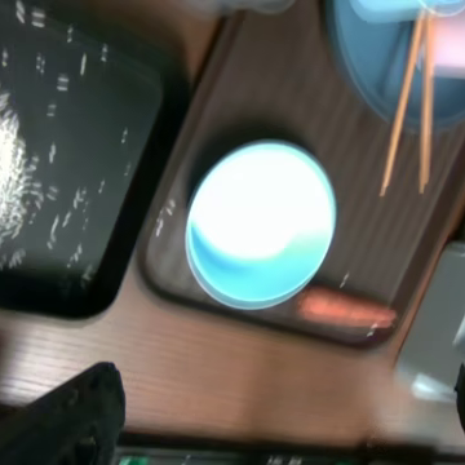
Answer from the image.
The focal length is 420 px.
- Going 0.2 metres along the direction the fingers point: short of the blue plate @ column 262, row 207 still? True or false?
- true
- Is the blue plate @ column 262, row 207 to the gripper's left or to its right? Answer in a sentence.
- To bring the tool in line with the blue plate @ column 262, row 207, nudge it left.
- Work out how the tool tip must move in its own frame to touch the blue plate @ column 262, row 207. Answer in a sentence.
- Move the gripper 0.020 metres to the left, 0.062 metres down and 0.252 metres forward.
